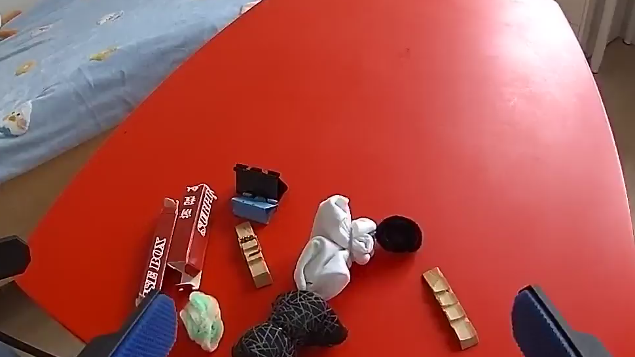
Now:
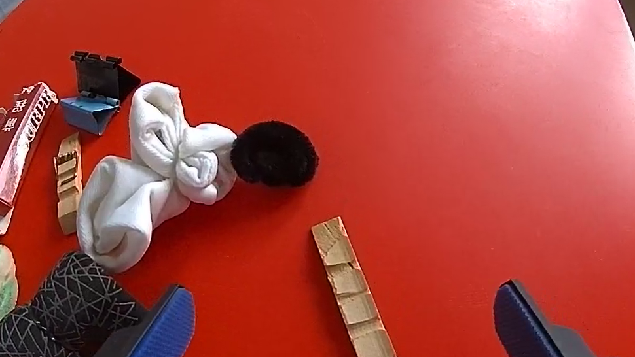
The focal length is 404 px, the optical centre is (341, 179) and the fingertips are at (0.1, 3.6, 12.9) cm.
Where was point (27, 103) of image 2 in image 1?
[196, 199]
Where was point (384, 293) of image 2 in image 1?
[468, 304]
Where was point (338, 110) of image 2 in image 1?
[426, 207]
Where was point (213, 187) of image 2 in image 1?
[369, 253]
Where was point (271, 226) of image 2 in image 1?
[398, 274]
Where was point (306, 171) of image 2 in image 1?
[418, 243]
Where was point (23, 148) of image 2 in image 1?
[201, 230]
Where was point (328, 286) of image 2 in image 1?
[437, 302]
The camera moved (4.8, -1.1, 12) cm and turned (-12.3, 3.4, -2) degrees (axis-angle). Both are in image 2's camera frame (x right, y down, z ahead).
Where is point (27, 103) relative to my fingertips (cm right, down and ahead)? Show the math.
Match in image 1: (196, 199)
Lens distortion: too large to triangulate
Depth ≈ 17.6 cm
Right of the camera ≈ -17.9 cm
Down from the camera ≈ -4.4 cm
From the fingertips = (right, down, depth) − fingertips = (-17.9, -4.4, 17.6) − (0.1, 3.6, 12.9) = (-18.0, -8.0, 4.7) cm
Between the fingers? no
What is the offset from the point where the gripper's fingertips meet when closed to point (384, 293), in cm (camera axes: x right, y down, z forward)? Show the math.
Match in image 1: (468, 304)
Lens distortion: too large to triangulate
Depth ≈ 13.7 cm
Right of the camera = (x − centre x) × depth ÷ focal length = (384 − 341) × 13.7 ÷ 404 = 1.5 cm
Down from the camera = (y − centre y) × depth ÷ focal length = (293 − 179) × 13.7 ÷ 404 = 3.9 cm
From the fingertips = (right, down, depth) − fingertips = (1.5, 3.9, 13.7) − (0.1, 3.6, 12.9) = (1.4, 0.3, 0.8) cm
Between the fingers? maybe
